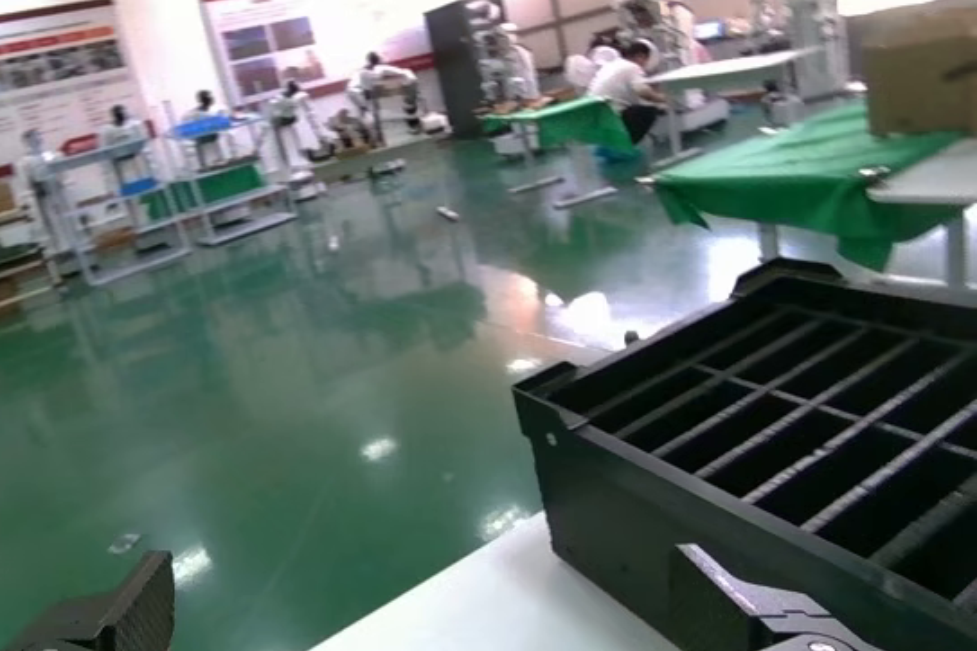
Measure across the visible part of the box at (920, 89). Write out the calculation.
Real size: about 27.8 cm
Edges: (920, 13), (920, 132)
Size in pixels = 132 - 13 = 119 px
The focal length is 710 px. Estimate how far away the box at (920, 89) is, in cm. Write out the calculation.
Depth = focal length * real size / size in pixels = 710 * 27.8 / 119 = 165.9 cm
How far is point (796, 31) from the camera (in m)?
4.944
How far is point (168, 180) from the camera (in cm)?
622.0
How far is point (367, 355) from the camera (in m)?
3.311
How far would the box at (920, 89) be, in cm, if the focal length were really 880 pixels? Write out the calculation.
Depth = focal length * real size / size in pixels = 880 * 27.8 / 119 = 205.6 cm
